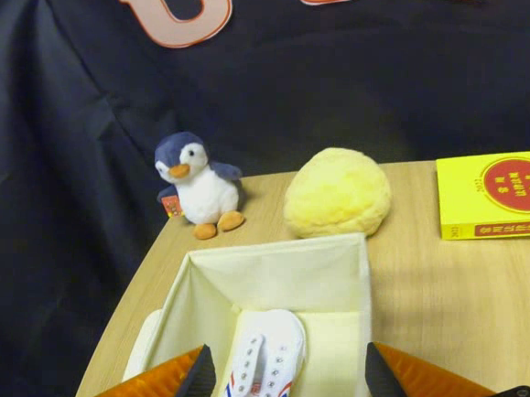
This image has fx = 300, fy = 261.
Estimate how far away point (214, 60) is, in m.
0.584
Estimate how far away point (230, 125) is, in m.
0.721
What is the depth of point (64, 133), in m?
0.701
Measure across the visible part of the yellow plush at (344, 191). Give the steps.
Actual size ≈ 15.4 cm
Edge pixels: (286, 193), (390, 190)
Apparent size = sqrt((390 - 286)^2 + (193 - 190)^2) = 104 px
